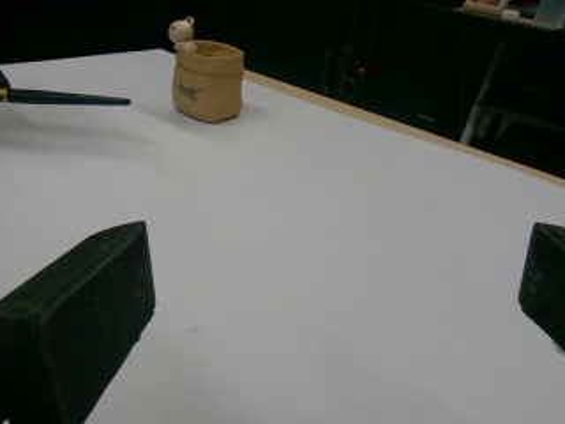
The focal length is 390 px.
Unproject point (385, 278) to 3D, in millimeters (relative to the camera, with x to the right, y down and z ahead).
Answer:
(72, 46, 264)

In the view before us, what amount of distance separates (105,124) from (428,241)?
0.351 meters

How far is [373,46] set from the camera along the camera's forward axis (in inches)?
77.10

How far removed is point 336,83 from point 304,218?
1.896 metres

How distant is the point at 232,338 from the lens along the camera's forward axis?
0.213m

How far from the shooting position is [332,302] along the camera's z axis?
241 mm

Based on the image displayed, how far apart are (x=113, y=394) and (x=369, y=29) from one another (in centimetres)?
208.6

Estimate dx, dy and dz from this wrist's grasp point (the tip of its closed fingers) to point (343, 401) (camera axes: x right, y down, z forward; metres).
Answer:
(0.015, 0.087, 0.076)

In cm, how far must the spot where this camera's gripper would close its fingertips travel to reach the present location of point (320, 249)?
17.4

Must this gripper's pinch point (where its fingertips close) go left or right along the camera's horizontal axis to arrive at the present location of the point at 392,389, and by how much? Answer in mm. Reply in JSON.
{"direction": "right", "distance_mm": 42}

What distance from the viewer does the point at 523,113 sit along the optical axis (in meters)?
1.503

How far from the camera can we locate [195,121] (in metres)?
0.458

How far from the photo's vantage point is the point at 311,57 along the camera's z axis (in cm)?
195.2

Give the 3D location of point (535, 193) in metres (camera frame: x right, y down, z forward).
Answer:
(0.268, -0.020, 0.390)

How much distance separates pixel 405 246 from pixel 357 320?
0.297 ft

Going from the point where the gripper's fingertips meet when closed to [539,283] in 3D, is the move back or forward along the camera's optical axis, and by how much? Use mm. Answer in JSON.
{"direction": "back", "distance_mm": 28}

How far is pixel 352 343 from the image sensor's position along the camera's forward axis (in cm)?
21.7

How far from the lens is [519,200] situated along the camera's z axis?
0.374 metres

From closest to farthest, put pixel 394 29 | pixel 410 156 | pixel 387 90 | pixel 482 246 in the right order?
1. pixel 482 246
2. pixel 410 156
3. pixel 394 29
4. pixel 387 90

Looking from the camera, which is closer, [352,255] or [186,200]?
[352,255]

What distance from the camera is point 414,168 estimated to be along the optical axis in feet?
1.342

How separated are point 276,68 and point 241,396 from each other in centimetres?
206.1

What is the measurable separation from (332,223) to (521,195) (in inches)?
8.68

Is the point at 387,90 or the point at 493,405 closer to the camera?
the point at 493,405

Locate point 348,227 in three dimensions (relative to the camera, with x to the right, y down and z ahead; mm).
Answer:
(54, 12, 310)

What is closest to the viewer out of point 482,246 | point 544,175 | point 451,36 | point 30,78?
point 482,246

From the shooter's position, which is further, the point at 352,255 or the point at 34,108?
the point at 34,108
